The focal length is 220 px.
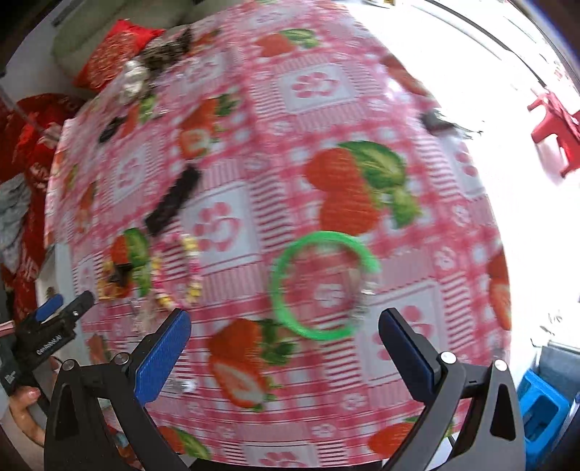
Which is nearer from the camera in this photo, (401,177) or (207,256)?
(401,177)

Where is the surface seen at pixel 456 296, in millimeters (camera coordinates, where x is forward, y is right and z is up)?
(134, 136, -39)

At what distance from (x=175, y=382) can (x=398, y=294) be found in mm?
228

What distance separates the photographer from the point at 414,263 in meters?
0.147

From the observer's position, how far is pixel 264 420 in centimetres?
15.6

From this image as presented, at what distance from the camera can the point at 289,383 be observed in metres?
0.157

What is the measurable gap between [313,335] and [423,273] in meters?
0.095

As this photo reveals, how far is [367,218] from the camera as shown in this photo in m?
0.159

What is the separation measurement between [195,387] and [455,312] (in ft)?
0.796

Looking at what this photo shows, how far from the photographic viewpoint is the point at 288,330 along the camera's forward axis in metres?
0.163

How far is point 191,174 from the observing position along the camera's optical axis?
19.4cm

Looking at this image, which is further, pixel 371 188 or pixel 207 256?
pixel 207 256

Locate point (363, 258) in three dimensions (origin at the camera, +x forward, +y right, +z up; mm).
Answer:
(156, 58, -8)

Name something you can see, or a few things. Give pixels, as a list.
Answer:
- green bangle (315,282)

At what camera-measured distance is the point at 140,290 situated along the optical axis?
0.203 meters

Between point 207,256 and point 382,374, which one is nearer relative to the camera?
point 382,374

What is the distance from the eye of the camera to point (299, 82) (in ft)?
0.621

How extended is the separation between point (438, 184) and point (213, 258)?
0.664ft
